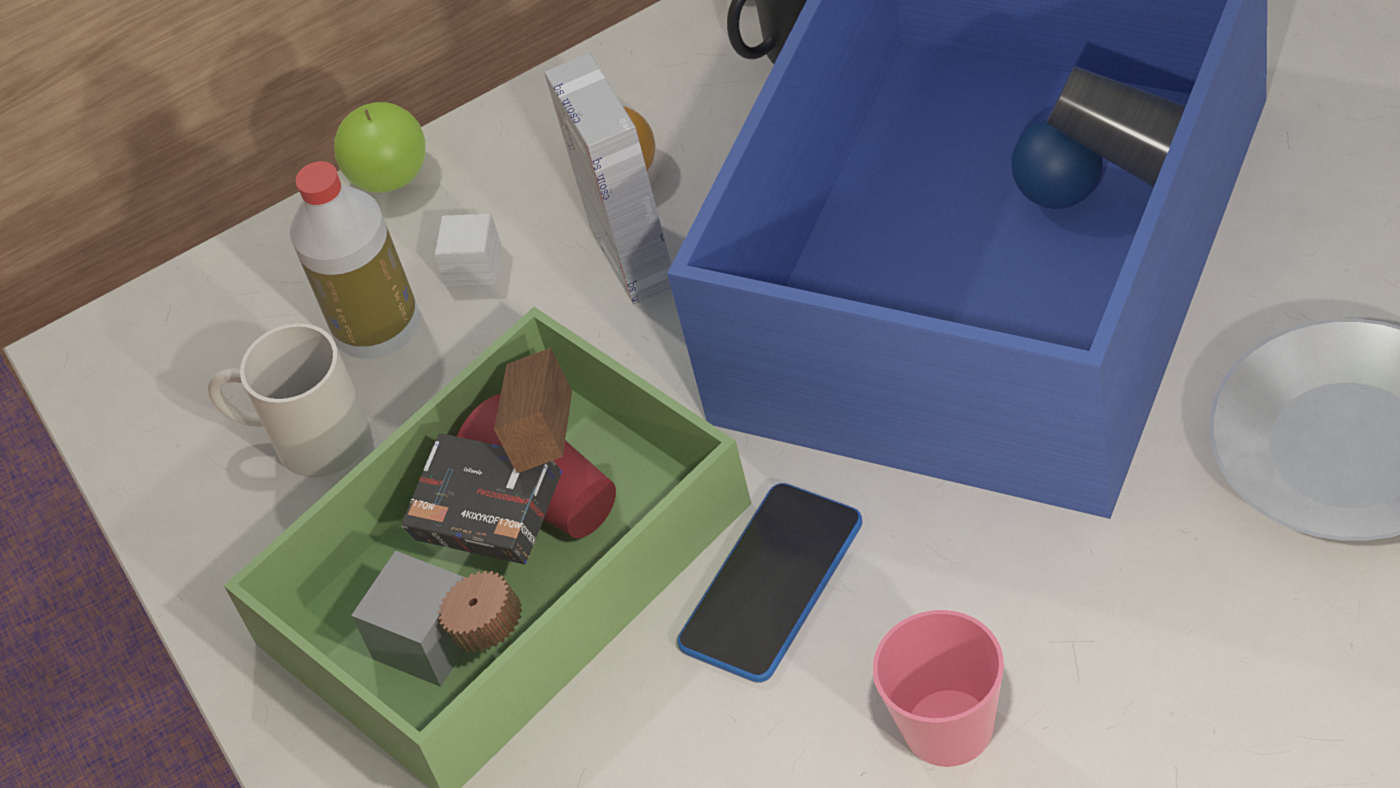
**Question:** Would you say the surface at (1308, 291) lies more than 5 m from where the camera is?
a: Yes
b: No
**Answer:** b

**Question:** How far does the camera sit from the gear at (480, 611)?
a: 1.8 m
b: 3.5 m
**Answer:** a

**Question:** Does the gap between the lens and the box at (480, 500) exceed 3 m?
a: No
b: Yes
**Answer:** a

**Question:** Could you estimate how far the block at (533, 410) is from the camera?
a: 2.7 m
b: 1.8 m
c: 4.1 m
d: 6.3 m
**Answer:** b

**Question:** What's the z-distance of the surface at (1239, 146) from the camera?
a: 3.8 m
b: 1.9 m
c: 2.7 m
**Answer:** b

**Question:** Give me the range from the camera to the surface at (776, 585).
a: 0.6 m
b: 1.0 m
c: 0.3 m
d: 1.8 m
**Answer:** d

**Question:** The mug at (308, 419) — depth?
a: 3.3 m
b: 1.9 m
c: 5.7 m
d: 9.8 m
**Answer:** b

